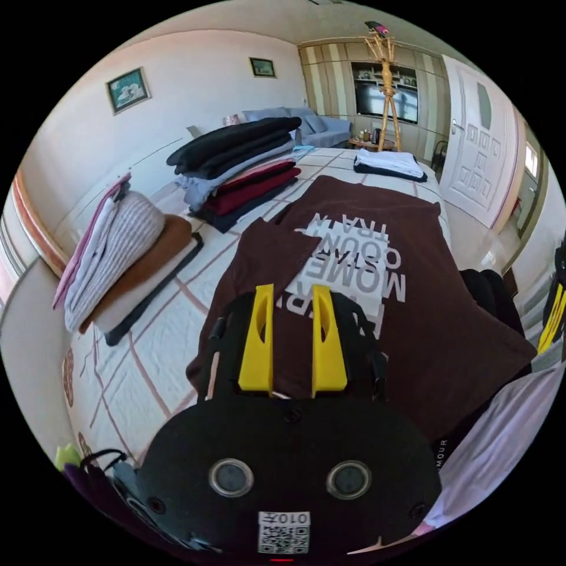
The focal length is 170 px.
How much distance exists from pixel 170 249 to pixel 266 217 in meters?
0.263

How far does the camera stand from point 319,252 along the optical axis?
309mm

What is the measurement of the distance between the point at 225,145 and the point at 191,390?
0.500 metres

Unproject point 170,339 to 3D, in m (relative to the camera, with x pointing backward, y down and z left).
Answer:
(-0.269, 0.098, 0.226)

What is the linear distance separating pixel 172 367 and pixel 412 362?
0.385 meters

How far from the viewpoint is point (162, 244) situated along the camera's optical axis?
1.003ft

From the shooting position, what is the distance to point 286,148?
385mm

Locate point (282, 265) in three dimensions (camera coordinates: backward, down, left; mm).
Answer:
(-304, -44, 5)

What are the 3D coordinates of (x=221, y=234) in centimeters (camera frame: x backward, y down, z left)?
(-43.0, -15.3, 17.8)

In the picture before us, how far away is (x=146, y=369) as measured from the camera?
239 millimetres

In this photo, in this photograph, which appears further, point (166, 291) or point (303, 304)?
point (166, 291)

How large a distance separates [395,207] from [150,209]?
589 millimetres

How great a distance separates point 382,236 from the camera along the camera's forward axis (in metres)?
0.305

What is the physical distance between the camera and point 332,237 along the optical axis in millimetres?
329

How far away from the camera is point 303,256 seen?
309 millimetres

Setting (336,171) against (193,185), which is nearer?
(193,185)

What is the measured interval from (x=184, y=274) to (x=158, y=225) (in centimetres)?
13.3

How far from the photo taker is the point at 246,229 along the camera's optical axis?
0.387m

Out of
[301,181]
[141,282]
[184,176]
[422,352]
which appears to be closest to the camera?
[422,352]

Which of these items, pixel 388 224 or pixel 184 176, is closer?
pixel 388 224

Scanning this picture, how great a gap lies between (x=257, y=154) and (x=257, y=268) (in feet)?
1.034

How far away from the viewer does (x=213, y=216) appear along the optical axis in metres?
0.438

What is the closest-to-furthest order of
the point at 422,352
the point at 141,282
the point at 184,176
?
the point at 422,352 → the point at 141,282 → the point at 184,176
